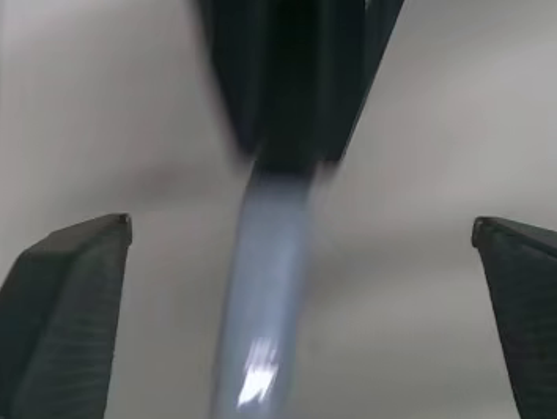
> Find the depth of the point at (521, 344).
3 inches
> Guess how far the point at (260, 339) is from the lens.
4 inches
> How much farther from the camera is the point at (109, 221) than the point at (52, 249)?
1 inch
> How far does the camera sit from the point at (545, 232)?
4 inches
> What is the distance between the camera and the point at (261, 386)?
4 inches
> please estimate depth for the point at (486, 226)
4 inches
